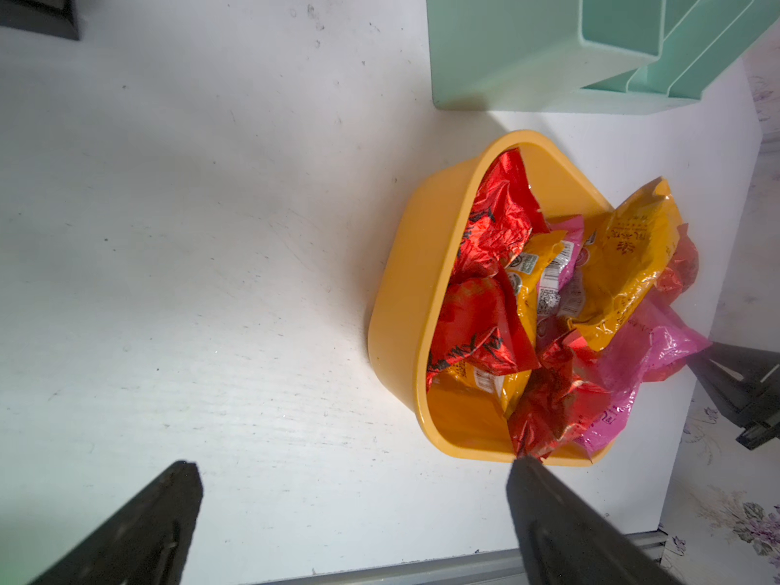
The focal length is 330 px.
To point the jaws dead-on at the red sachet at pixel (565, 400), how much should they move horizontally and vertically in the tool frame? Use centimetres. 11.6 cm to the right and 4.7 cm down
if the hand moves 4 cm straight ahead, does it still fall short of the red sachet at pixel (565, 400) Yes
